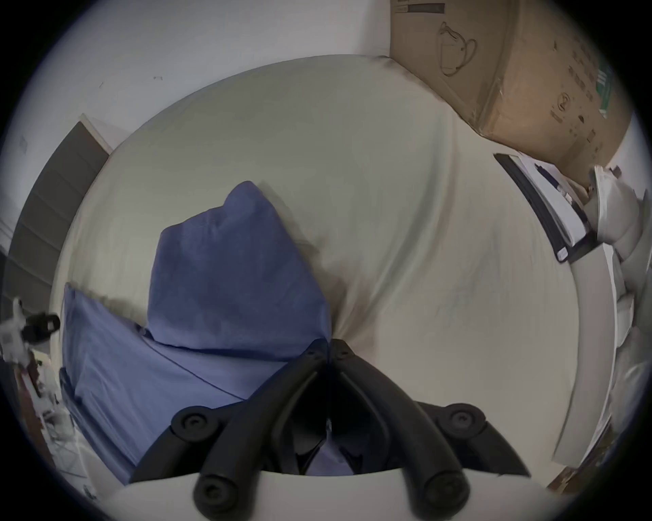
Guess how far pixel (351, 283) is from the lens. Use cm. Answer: 12.2
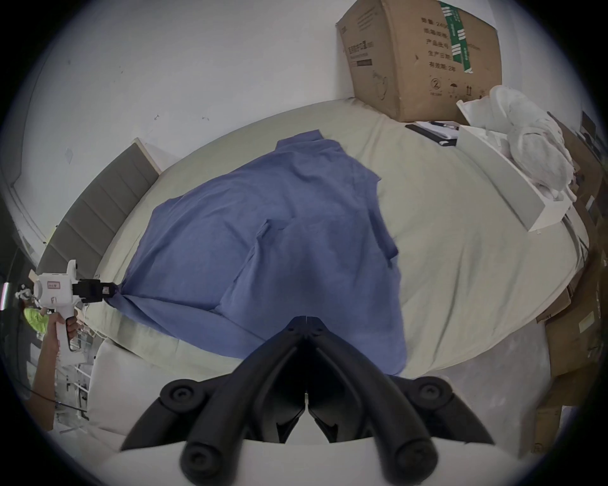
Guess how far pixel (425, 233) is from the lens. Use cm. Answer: 20.2
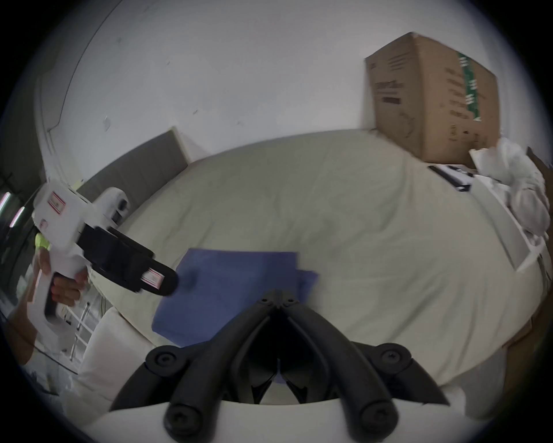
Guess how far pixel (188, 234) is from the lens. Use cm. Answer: 39.3
